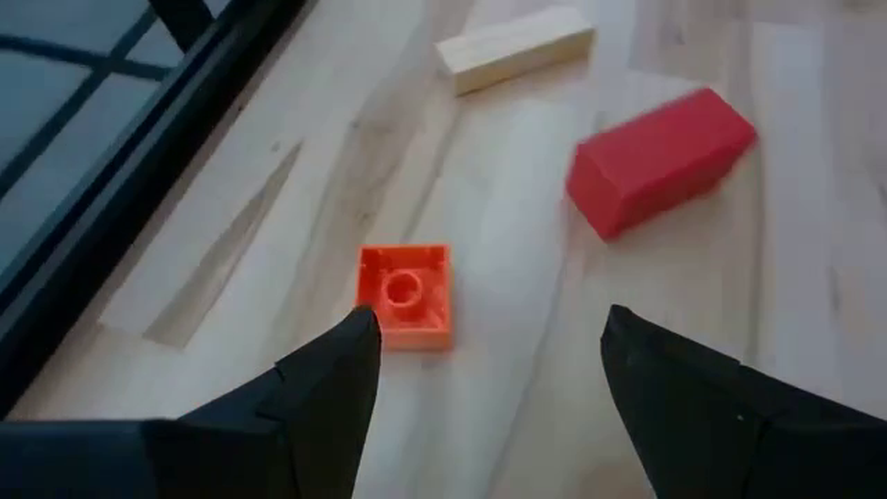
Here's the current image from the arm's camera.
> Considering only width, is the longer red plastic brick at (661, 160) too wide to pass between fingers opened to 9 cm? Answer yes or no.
no
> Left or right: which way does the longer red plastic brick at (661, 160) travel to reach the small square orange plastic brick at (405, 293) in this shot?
left
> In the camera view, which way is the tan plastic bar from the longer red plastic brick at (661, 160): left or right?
left
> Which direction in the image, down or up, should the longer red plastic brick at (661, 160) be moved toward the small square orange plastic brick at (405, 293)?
down
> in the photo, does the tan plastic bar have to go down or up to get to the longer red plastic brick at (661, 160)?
down
